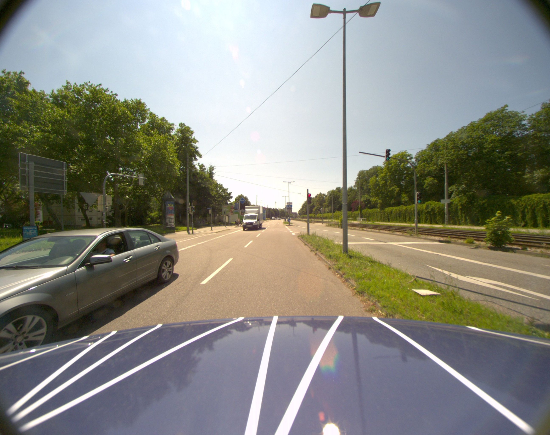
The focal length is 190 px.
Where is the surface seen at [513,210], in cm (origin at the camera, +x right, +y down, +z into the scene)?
(2238, -82, 1823)

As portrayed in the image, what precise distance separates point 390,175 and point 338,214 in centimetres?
2927

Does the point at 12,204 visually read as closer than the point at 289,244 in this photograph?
No

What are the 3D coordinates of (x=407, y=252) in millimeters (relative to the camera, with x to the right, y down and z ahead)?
(6068, 1494, 8928)

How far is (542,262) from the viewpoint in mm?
6832

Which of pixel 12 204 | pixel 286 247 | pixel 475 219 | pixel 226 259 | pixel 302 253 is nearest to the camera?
pixel 226 259

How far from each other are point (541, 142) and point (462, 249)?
76.8ft

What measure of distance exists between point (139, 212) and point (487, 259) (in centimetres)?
6464

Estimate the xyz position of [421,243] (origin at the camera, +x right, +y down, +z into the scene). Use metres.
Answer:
(8.80, 1.45, 11.66)

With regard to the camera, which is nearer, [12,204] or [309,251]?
[309,251]

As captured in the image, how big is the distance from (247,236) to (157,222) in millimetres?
49932

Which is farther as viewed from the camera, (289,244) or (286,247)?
(289,244)

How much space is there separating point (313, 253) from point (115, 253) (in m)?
6.58

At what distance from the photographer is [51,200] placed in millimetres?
29961

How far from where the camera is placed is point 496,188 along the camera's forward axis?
68.7ft

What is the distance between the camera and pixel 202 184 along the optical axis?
4823cm

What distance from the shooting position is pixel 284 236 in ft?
56.2

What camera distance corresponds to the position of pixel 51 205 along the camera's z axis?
97.5ft

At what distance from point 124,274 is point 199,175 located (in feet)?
170

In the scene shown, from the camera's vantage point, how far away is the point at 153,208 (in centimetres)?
6317

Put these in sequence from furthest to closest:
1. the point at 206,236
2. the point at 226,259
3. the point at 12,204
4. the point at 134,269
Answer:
the point at 12,204 > the point at 206,236 > the point at 226,259 > the point at 134,269

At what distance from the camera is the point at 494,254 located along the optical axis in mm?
8496

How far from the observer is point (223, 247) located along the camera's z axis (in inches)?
451
